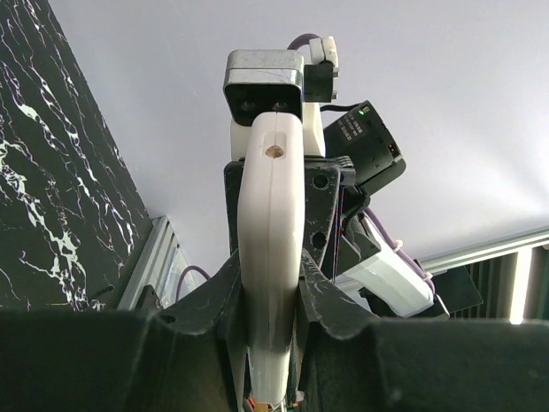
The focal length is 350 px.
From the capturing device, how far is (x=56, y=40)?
1.572 ft

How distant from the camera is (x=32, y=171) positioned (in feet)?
1.184

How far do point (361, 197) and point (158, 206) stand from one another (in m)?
0.525

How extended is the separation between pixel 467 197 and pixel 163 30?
71.1 centimetres

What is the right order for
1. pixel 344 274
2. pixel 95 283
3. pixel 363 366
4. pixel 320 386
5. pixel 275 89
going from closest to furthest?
pixel 363 366
pixel 320 386
pixel 275 89
pixel 344 274
pixel 95 283

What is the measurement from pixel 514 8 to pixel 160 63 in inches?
24.69

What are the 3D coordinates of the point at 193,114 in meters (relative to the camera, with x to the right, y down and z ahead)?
(-0.151, -0.170, 0.643)

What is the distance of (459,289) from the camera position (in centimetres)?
92.7

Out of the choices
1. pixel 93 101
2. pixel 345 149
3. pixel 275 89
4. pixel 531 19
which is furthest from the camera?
pixel 531 19

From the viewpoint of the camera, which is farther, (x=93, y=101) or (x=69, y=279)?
(x=93, y=101)

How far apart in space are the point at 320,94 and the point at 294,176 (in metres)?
0.116

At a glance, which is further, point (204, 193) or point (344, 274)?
point (204, 193)

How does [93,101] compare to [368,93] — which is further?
[368,93]

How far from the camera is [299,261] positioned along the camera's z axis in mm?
93

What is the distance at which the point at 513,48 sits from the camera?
63.9 centimetres

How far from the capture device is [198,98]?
63.1 centimetres

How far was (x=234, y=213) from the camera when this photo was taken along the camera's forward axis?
0.197 metres

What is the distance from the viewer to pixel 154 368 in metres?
0.040

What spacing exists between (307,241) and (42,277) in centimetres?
28.9

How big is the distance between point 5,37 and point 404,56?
0.596 metres

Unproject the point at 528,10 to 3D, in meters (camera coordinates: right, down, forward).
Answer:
(0.449, -0.346, 0.611)

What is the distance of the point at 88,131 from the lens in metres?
0.502

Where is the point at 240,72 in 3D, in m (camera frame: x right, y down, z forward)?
(-0.018, -0.069, 0.178)
